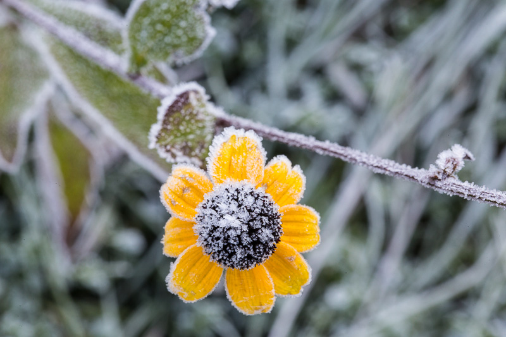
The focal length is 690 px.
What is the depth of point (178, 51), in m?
0.14
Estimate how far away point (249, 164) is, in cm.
11.6
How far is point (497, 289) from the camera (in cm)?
20.4
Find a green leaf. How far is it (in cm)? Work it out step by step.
Pixel: (111, 104)
Opposite edges: (49, 37), (167, 167)
Apparent size = sqrt((167 - 49)**2 + (167 - 37)**2) = 176 px
Actual size ~ 3.8 cm
Depth = focal length * actual size / apparent size = 690 * 3.8 / 176 = 14.9 cm
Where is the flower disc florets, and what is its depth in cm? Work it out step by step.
Pixel: (238, 225)
Opposite edges: (209, 193), (267, 258)
Apparent size = sqrt((267 - 209)**2 + (258 - 193)**2) = 87 px
Actual size ~ 1.4 cm
Depth = focal length * actual size / apparent size = 690 * 1.4 / 87 = 11.1 cm
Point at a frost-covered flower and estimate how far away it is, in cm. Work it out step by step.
Pixel: (238, 225)
Opposite edges: (228, 128), (248, 313)
Apparent size = sqrt((248 - 228)**2 + (313 - 128)**2) = 186 px
Actual size ~ 3.2 cm
Depth = focal length * actual size / apparent size = 690 * 3.2 / 186 = 11.9 cm
